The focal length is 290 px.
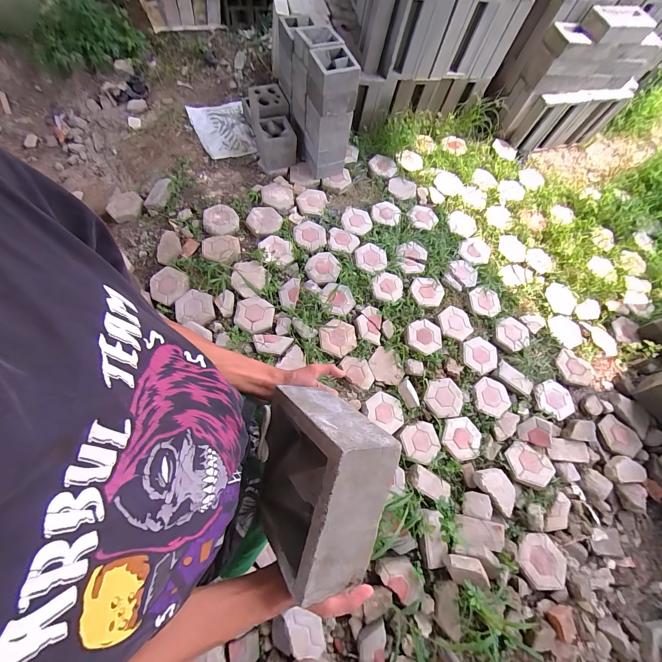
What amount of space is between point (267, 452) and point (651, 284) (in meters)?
2.56

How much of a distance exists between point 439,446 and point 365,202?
151.4 centimetres

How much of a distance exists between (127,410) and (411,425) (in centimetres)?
142.2

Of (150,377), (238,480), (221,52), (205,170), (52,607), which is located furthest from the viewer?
(221,52)

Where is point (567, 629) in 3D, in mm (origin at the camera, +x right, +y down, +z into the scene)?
(916, 1158, 1142)

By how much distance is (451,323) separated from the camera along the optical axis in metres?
1.65

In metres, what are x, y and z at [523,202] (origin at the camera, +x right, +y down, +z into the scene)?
(1.297, -0.863, 1.982)

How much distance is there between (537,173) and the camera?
2121 mm

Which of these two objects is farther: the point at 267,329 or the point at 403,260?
the point at 403,260

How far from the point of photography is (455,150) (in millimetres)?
2104

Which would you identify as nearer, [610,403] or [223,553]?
[223,553]

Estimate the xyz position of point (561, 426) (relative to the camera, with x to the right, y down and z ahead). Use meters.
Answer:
(1.158, 0.483, 1.480)

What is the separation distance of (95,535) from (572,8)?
3054mm

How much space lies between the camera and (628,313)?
1.76m

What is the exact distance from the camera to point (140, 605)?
21.5cm

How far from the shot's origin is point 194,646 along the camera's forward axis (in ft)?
1.04

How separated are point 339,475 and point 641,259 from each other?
2.59 meters

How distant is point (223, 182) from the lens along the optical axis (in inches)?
70.04

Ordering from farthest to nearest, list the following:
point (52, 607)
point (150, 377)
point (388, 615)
point (388, 615)
point (150, 377)
point (52, 607)

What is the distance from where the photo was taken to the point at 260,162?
6.119 feet

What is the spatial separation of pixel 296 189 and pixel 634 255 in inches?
86.82

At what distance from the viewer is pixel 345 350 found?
60.58 inches

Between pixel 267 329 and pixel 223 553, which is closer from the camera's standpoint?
pixel 223 553
